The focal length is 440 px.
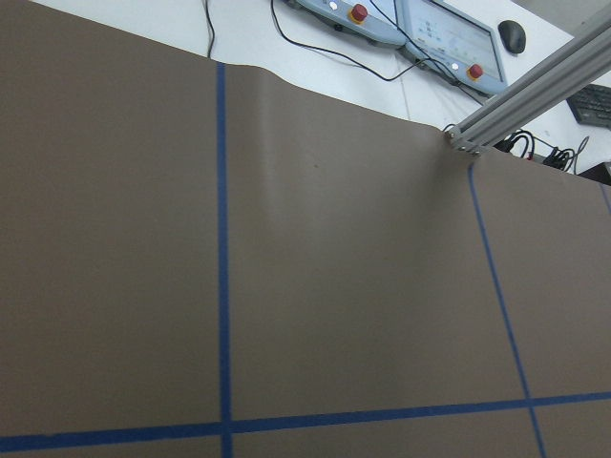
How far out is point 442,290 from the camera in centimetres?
56.7

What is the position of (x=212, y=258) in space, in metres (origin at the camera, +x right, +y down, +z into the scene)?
(-0.091, 0.026, 0.432)

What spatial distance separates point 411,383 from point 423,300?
10.3 cm

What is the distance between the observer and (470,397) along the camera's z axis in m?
0.521

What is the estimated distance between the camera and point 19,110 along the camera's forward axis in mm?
396

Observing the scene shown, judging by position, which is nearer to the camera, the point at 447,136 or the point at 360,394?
the point at 360,394

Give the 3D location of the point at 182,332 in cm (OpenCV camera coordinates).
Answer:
(-10.9, 8.9, 39.2)

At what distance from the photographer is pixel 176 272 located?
0.410 metres

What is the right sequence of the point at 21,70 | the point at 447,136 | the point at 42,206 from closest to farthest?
1. the point at 42,206
2. the point at 21,70
3. the point at 447,136

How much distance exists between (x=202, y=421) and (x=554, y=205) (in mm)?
692

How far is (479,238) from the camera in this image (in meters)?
0.644

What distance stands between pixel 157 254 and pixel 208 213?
0.224ft

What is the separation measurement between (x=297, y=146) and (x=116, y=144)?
8.10 inches

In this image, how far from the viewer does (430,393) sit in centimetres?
49.6

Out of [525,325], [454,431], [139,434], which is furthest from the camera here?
[525,325]

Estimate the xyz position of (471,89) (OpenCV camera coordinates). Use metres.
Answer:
(0.363, -0.314, 0.977)

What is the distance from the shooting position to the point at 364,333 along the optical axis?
0.484 metres

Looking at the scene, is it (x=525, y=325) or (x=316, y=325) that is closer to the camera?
(x=316, y=325)

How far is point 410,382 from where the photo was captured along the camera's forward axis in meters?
0.489

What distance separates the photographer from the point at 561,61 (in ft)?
1.800

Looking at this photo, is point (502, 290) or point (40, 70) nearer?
point (40, 70)

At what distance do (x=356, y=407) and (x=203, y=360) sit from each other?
6.45 inches

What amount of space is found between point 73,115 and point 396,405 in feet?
1.421
